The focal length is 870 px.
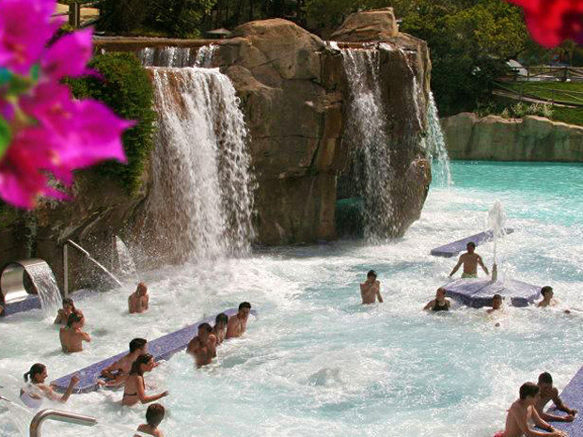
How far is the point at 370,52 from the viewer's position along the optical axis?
18617mm

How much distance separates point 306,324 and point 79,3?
1835 centimetres

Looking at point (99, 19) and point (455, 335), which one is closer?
point (455, 335)

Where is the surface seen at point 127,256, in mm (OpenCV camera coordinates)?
(-2732, 627, 14370)

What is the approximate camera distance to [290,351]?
10597mm

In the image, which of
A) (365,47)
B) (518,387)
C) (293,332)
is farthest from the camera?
(365,47)

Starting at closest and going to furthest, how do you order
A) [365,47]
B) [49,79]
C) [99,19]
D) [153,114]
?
[49,79], [153,114], [365,47], [99,19]

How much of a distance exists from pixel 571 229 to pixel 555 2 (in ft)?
66.7

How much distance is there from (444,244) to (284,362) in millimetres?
9255

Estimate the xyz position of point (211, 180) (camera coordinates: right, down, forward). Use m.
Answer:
(-1.48, -0.69, 15.93)

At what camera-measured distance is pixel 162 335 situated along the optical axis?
11144mm

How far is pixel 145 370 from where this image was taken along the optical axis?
28.3 ft

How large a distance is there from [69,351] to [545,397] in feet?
18.0

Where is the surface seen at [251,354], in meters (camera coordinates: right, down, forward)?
(-0.49, 1.65, 10.53)

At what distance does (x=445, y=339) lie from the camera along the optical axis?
450 inches

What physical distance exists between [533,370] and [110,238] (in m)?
7.29

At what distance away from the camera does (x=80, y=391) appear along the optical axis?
8.94m

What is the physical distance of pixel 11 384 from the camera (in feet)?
25.3

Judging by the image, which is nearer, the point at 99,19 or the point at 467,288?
the point at 467,288

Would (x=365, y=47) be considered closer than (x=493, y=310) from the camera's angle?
No

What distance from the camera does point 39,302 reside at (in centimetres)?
1244

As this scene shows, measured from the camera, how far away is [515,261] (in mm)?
16785

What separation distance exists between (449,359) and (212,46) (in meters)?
8.74
